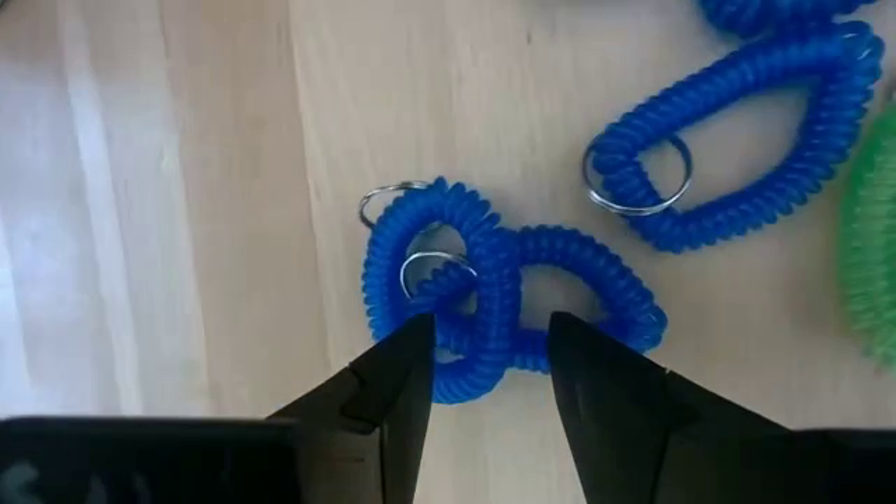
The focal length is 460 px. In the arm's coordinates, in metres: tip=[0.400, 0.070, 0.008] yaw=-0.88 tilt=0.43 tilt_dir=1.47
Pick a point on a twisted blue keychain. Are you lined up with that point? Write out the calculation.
Twisted blue keychain: pixel (489, 280)
Spot straight below the gripper: (496, 333)
Error right in the picture ≈ -0.001 m
Error up in the picture ≈ 0.013 m
Picture right, in the arm's axes = (cos(yaw), sin(yaw)) = (cos(-0.88), sin(-0.88)) = (0.637, -0.771)
Picture up, in the arm's axes = (-sin(yaw), cos(yaw)) = (0.771, 0.637)
Move = error right × picture right + error up × picture up = -0.001 × (0.637, -0.771) + 0.013 × (0.771, 0.637) = (0.009, 0.009) m
New position = tip + move = (0.400, 0.070) + (0.009, 0.009) = (0.409, 0.079) m
Distance to move = √(0.009² + 0.009²) = 0.013 m
Lined up (within 0.02 m)? 0.013 < 0.02, so yes
